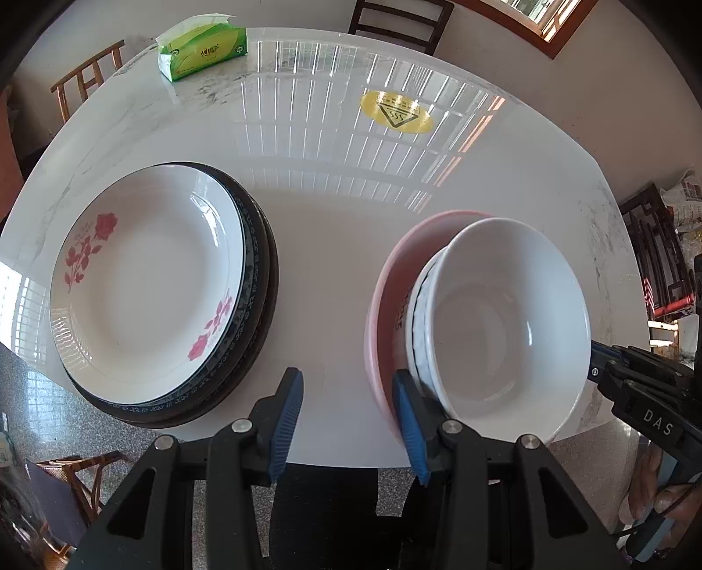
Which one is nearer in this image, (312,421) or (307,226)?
(312,421)

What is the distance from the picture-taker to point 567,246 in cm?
27.8

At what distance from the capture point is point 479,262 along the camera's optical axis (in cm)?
13.9

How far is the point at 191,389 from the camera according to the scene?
132mm

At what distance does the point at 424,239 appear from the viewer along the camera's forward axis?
0.14m

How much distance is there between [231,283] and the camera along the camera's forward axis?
0.15 metres

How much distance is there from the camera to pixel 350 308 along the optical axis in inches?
7.68

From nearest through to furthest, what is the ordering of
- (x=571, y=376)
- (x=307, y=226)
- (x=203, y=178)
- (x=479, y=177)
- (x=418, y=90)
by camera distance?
(x=571, y=376) < (x=203, y=178) < (x=307, y=226) < (x=479, y=177) < (x=418, y=90)

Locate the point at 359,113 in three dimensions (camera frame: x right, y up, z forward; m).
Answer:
(0.016, 0.223, 0.260)

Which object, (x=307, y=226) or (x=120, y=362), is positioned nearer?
(x=120, y=362)

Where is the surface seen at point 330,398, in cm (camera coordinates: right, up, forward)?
(-1.1, -6.5, 17.6)

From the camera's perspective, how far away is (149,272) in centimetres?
16.0

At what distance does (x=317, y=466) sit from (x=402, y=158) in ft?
0.95

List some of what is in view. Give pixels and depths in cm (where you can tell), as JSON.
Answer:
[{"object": "white floral plate", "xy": [145, 280], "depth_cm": 15.7}, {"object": "white bowl", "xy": [504, 324], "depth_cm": 15.6}, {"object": "pink dish", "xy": [386, 298]}, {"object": "patterned bowl", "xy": [417, 316], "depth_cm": 10.8}, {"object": "white marble table", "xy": [333, 210], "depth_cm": 21.5}, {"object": "green tissue box", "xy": [202, 50]}]

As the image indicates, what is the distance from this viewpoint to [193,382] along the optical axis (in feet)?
0.43

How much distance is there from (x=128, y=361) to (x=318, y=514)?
10.70 inches

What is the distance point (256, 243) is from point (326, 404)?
0.381 ft

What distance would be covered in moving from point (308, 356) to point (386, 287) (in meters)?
0.08
